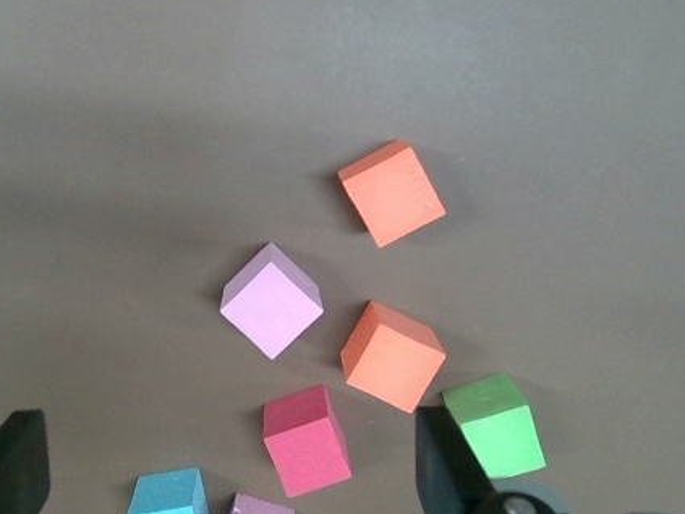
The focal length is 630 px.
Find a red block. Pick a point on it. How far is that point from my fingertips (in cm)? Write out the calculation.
Where the fingertips would meet: pixel (233, 415), depth ~ 16.4 cm
Red block: pixel (305, 438), depth ~ 52.8 cm
Forward = object depth - fingertip depth = 52.8 - 16.4 = 36.4 cm
Right of the fingertips ~ 3.7 cm
Down from the fingertips ~ 15.2 cm
Total distance = sqrt(forward**2 + right**2 + down**2) = sqrt(36.4**2 + 3.7**2 + 15.2**2) = 39.6 cm
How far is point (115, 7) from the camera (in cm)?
52.8
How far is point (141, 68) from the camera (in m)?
0.54
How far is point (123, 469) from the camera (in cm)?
60.2
